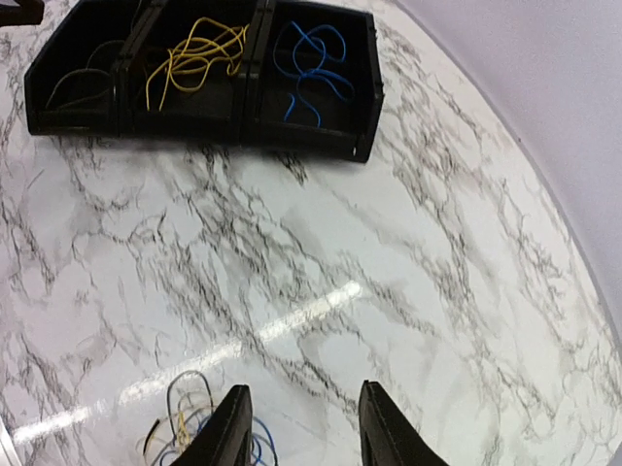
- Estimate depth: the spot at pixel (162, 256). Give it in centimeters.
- 27.9 centimeters
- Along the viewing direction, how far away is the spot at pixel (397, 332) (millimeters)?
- 288 millimeters
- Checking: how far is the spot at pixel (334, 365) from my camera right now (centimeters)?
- 27.1 centimeters
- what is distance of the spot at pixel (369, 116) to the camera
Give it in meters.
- 0.286 meters
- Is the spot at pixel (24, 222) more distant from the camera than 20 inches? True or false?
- False
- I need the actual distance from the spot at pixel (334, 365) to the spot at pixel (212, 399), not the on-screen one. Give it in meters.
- 0.107 meters
